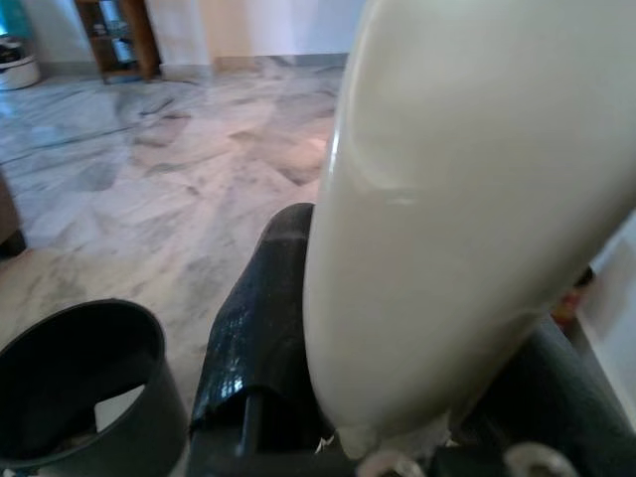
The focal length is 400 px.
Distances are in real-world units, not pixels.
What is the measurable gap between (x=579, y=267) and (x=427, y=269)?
25 mm

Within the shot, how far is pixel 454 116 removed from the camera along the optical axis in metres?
0.064

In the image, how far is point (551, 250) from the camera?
0.062 m

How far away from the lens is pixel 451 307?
7.0 cm

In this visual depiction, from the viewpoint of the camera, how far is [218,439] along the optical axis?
3.00 inches

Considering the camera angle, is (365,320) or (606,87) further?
(365,320)

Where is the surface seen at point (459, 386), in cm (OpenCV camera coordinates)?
(2.7, 2.9, 7.7)

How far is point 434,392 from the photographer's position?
0.253 feet

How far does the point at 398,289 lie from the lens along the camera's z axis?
0.074 meters

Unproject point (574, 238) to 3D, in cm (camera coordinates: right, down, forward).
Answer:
(3.9, 0.1, 6.1)

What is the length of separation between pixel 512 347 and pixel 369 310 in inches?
1.07

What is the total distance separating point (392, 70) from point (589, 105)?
0.030m

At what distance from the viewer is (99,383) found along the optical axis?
81.4 centimetres

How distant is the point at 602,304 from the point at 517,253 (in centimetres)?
94.0

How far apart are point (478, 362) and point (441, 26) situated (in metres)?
0.059

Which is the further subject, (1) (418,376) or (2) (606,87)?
(1) (418,376)

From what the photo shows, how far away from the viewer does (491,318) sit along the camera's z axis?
2.73 inches

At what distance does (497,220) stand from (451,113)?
1.8 centimetres

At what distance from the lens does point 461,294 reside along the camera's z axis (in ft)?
0.228

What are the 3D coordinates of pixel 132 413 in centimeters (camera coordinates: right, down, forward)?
(-27.0, 25.8, 57.7)
